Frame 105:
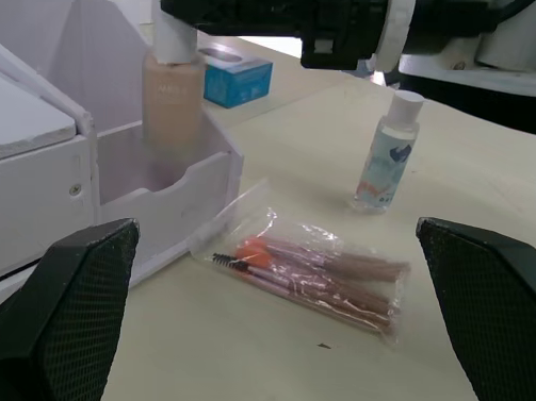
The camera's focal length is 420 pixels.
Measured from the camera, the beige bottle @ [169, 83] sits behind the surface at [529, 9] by 4.4 cm.
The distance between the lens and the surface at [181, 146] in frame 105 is 25.8 cm.
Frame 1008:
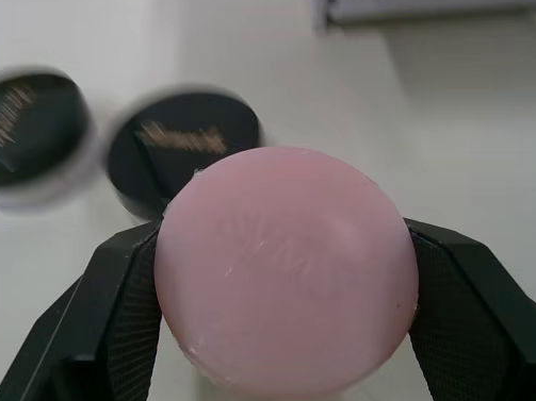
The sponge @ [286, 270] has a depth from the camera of 8.3 cm.
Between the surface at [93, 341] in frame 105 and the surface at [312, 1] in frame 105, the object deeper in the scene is the surface at [312, 1] in frame 105.
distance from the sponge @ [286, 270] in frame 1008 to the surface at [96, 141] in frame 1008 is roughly 12.2 cm
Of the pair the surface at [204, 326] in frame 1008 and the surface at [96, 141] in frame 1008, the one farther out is the surface at [96, 141] in frame 1008.
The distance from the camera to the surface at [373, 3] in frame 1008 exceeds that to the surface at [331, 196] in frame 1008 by 10.7 cm.
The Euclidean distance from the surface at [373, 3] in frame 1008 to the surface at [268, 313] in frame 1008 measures 17.1 cm.
